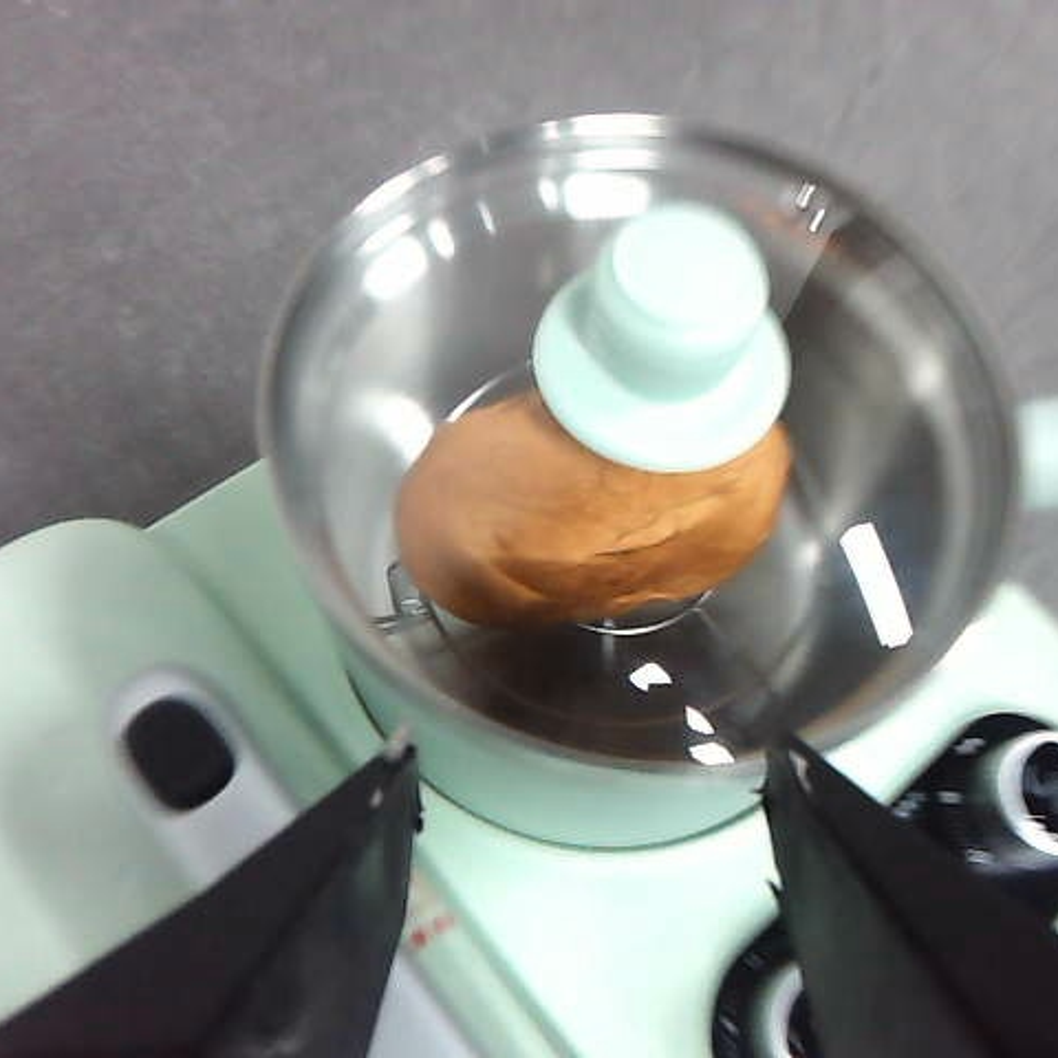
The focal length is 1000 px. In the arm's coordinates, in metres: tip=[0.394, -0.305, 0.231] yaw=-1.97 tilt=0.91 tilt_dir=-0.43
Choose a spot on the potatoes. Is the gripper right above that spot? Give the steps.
Potatoes: pixel (589, 519)
Where the gripper would land: (576, 958)
Offset right in the image ≈ 0.000 m
Offset up in the image ≈ 0.065 m
Image right, in the arm's axes = (cos(yaw), sin(yaw)) = (cos(-1.97), sin(-1.97)) = (-0.389, -0.921)
Image up, in the arm's axes = (-sin(yaw), cos(yaw)) = (0.921, -0.389)
Move = offset right * image right + offset up * image up = 0.000 * (-0.389, -0.921) + 0.065 * (0.921, -0.389) = (0.060, -0.025) m
Target = tip + move = (0.394, -0.305) + (0.060, -0.025) = (0.454, -0.330) m
Distance to move = sqrt(0.060^2 + (-0.025)^2) = 0.065 m
Lined up (within 0.02 m)? 0.065 >= 0.02, so no
